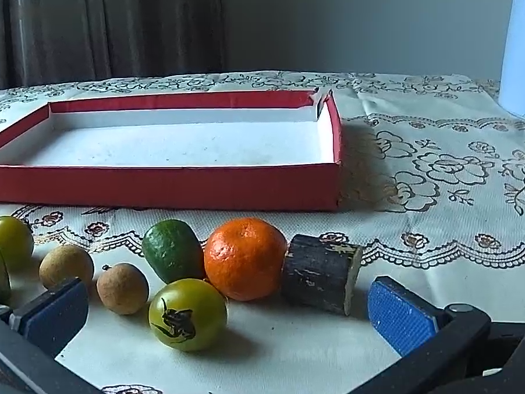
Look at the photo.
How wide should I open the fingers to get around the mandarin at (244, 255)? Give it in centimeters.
Around 3.9 cm.
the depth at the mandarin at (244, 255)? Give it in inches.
Around 8.1 in.
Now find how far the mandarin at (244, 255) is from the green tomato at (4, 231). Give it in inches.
Around 5.8 in.
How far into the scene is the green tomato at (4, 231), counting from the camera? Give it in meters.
Around 0.240 m.
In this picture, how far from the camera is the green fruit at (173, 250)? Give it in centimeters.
Around 22.3 cm.
